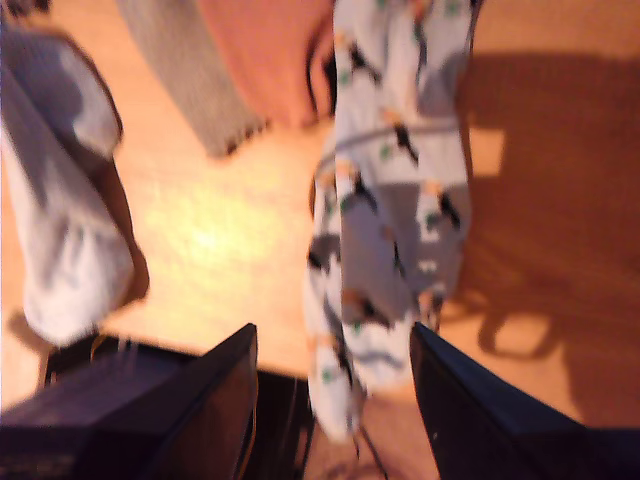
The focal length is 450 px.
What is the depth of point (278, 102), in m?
0.229
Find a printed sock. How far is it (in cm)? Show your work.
Location: (385, 219)
Opposite edges: (313, 214), (469, 225)
Size in pixels = sqrt((469 - 313)^2 + (225 - 214)^2) = 156 px
Real size ≈ 8.5 cm
Depth = focal length * real size / size in pixels = 450 * 8.5 / 156 = 24.5 cm
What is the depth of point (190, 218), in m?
0.267
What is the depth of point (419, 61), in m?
0.210
